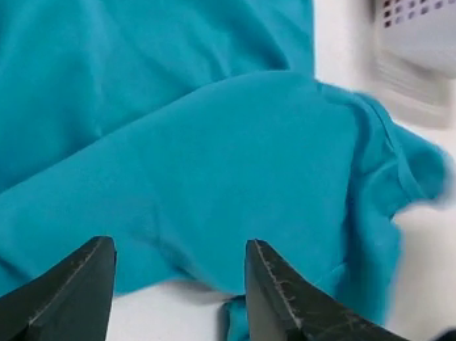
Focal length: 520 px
Compared with the fingertips, the teal cloth at (125, 95) sits off to the side by 1.4 inches to the left.
In the pointing direction, the distance still to close between the jaws and the teal cloth at (125, 95) is 5.9 inches.
